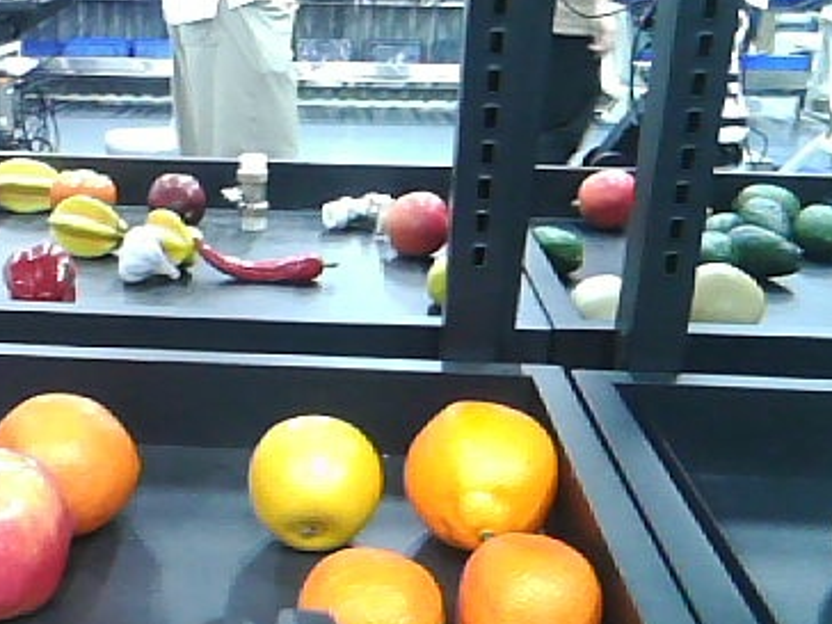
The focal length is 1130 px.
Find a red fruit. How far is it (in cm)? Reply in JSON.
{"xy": [609, 193], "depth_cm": 148.6}
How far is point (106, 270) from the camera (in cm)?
131.2
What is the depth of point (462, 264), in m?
0.829
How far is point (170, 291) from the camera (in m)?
1.248
